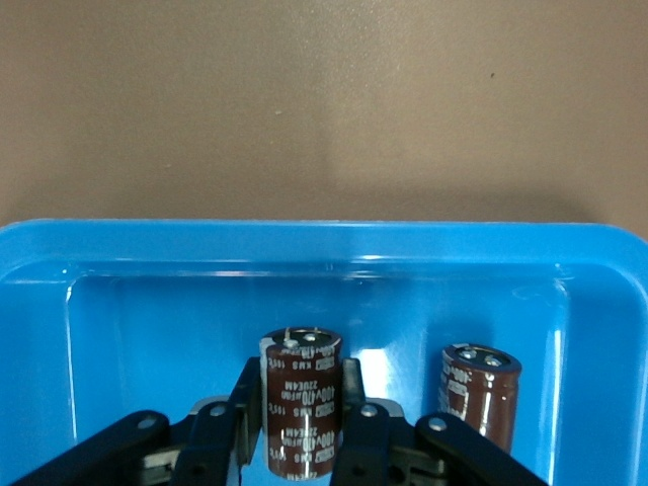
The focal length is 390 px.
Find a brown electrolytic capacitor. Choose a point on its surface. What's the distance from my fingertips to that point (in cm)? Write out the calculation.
Where the fingertips would meet: pixel (302, 395), depth: about 16.4 cm
Brown electrolytic capacitor: pixel (478, 392), depth: about 14.7 cm
Ahead = object depth - fingertip depth = 14.7 - 16.4 = -1.7 cm
Right of the fingertips: about 6.7 cm
Down from the fingertips: about -0.8 cm
Straight-line distance = sqrt(ahead^2 + right^2 + down^2) = sqrt((-1.7)^2 + 6.7^2 + (-0.8)^2) = 7.0 cm
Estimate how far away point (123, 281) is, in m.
0.163
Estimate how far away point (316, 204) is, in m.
0.164
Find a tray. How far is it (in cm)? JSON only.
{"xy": [129, 316], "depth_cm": 16.4}
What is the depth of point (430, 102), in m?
0.162
